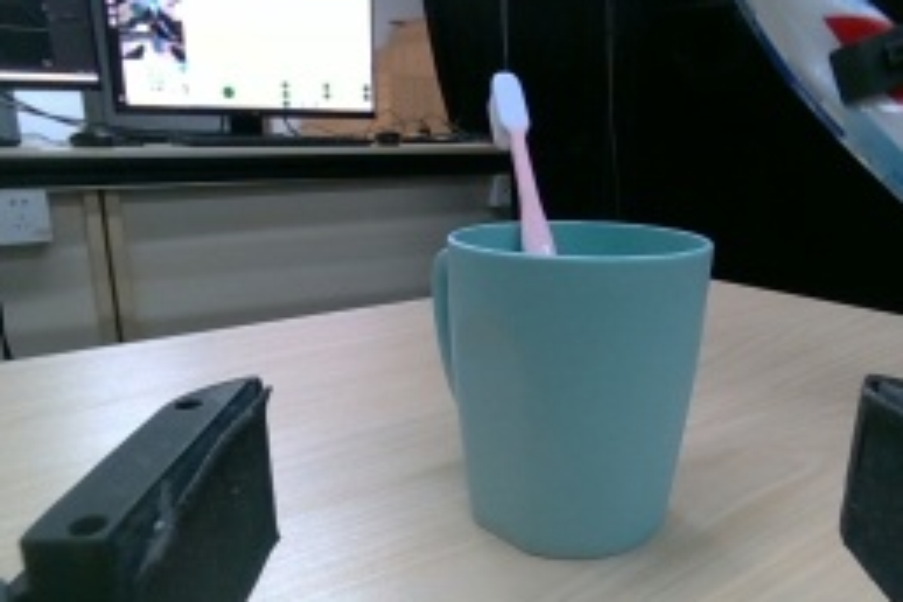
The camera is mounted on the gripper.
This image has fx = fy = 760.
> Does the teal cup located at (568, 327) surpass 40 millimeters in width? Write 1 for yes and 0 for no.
1
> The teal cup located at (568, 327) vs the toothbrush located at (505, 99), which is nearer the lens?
teal cup
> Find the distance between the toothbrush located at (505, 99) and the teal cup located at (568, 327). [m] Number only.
0.128
